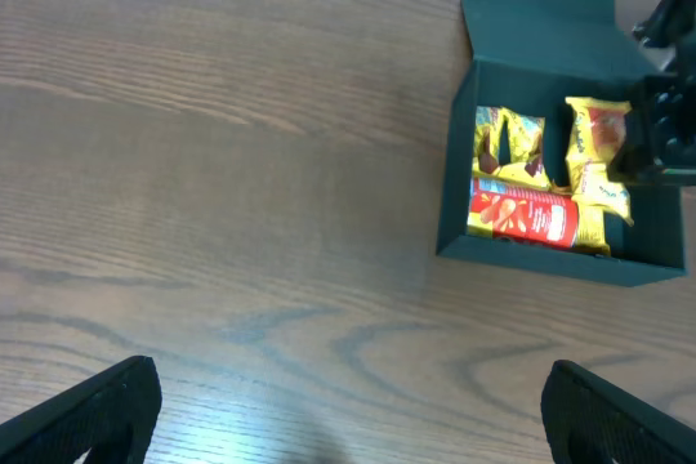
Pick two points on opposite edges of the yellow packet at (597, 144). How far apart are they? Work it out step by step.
Actual size ~ 10.5 cm
Edges: (597, 100), (599, 206)
Apparent size = sqrt((599 - 597)**2 + (206 - 100)**2) = 106 px
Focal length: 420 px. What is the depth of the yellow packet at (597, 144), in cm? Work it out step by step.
Depth = focal length * actual size / apparent size = 420 * 10.5 / 106 = 41.6 cm
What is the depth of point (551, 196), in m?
0.377
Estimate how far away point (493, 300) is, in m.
0.413
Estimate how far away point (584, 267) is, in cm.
37.7
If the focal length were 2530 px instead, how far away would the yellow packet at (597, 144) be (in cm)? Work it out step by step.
Depth = focal length * actual size / apparent size = 2530 * 10.5 / 106 = 250.6 cm
